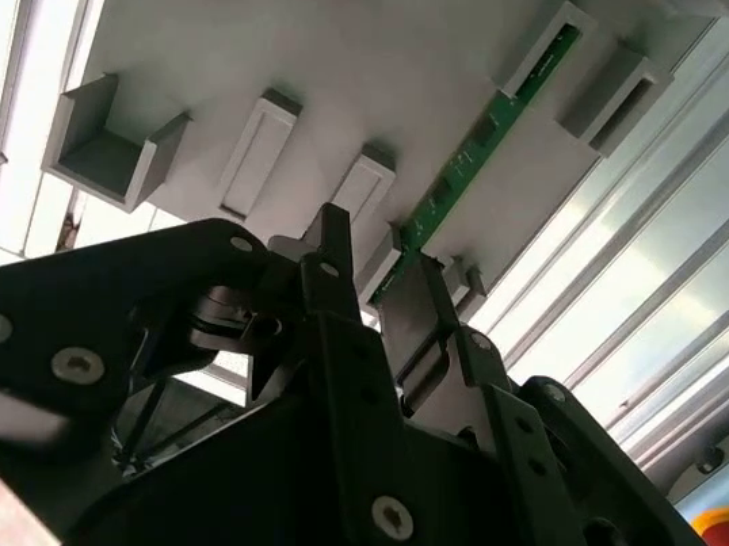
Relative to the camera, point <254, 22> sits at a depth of 21.0 centimeters.
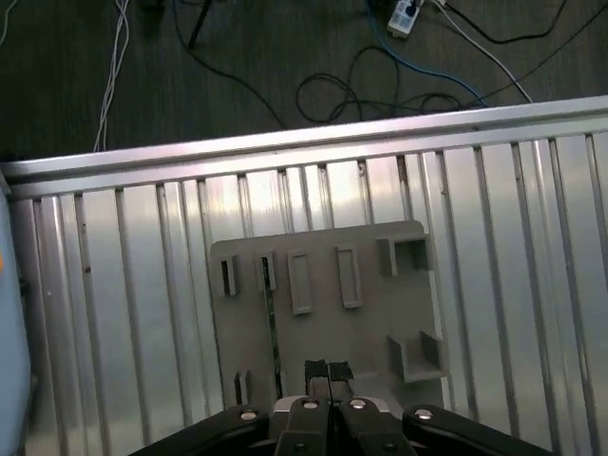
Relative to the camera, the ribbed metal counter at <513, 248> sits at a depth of 37.6 centimeters.
